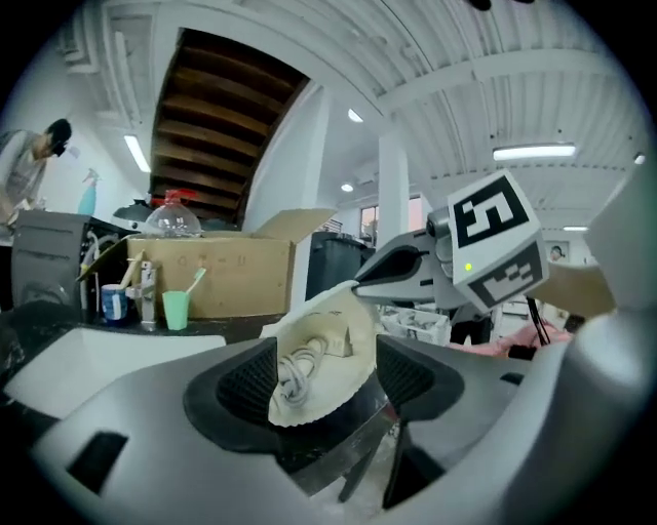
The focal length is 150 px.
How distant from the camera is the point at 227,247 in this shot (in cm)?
42.6

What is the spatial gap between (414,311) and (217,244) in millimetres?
1207

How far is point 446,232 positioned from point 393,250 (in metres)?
0.07

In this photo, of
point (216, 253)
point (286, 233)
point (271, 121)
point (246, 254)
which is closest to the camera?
point (216, 253)

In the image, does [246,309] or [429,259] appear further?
[246,309]

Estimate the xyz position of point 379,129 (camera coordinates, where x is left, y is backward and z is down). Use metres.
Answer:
(-0.580, -1.350, -1.454)

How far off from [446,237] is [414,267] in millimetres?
44

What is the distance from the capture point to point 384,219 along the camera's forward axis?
54.35 inches

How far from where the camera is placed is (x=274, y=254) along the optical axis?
526mm

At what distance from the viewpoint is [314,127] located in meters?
0.91

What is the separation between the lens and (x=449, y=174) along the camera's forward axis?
2094mm

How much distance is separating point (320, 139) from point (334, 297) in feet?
3.86

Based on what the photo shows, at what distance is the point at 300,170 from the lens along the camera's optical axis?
95.2 cm

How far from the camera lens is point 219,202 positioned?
69.29 inches

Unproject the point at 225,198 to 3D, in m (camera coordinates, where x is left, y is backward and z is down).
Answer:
(1.369, -1.800, -0.860)

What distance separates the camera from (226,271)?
43.6 cm

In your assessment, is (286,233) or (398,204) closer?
(286,233)
